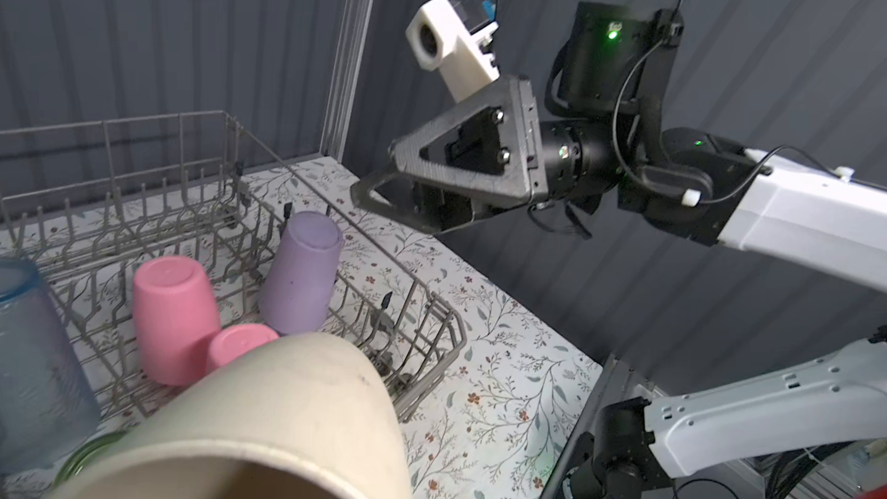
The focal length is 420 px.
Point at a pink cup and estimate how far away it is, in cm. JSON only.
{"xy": [177, 319], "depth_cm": 38.1}
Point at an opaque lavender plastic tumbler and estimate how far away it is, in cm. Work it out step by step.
Pixel: (300, 278)
Opposite edges: (272, 263), (333, 286)
Size in pixels = sqrt((333 - 272)^2 + (286 - 263)^2) = 65 px
Real size ≈ 7.1 cm
Distance from the camera = focal length * real size / size in pixels = 420 * 7.1 / 65 = 45.9 cm
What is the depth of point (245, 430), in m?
0.072
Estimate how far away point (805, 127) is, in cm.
50.9
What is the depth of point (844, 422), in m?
0.334
